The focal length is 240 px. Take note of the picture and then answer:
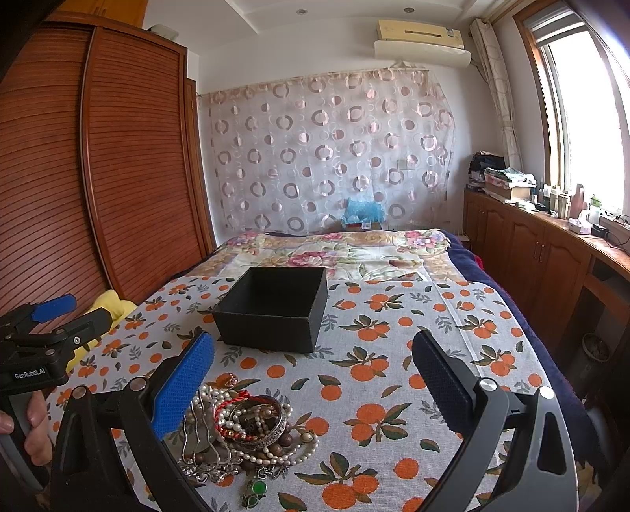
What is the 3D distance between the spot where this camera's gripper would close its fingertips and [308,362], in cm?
16.2

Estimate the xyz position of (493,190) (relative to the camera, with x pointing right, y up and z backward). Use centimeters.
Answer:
(135.8, 56.8, -139.4)

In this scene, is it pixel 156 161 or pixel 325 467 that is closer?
pixel 325 467

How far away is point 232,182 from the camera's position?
2.170 meters

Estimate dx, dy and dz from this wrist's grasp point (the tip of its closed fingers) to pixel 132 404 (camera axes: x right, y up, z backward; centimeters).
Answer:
(-5.7, -0.6, 8.0)

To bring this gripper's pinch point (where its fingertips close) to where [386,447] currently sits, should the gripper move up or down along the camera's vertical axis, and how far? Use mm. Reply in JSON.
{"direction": "down", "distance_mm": 122}

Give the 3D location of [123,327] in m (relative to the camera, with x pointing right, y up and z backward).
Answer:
(-0.362, -0.118, -0.346)

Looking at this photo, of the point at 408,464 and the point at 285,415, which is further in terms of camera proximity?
the point at 285,415

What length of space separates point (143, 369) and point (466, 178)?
2.452 m

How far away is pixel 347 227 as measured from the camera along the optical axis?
2016 mm

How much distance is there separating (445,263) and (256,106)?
79.15 inches

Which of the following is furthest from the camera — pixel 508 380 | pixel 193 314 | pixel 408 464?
pixel 193 314

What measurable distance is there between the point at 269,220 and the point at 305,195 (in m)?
0.435

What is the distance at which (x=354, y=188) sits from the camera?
6.810ft

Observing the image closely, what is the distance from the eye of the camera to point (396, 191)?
6.563 ft

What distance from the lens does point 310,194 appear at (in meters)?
2.134

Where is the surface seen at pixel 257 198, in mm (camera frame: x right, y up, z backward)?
(-538, 641, -2208)

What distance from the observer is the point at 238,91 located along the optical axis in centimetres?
178.6

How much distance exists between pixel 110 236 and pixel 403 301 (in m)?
1.045

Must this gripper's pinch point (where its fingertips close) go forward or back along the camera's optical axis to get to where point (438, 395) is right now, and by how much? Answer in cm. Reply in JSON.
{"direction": "back", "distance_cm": 5.5}

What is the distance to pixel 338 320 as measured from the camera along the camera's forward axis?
33.9 cm

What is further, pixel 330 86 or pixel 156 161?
pixel 330 86

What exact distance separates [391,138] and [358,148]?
31.2 centimetres

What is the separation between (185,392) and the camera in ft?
0.245

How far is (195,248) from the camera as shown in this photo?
4.430 ft

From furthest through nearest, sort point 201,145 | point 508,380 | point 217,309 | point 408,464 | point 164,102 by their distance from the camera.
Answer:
point 201,145 → point 164,102 → point 217,309 → point 508,380 → point 408,464

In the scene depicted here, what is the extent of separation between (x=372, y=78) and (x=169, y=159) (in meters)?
1.743
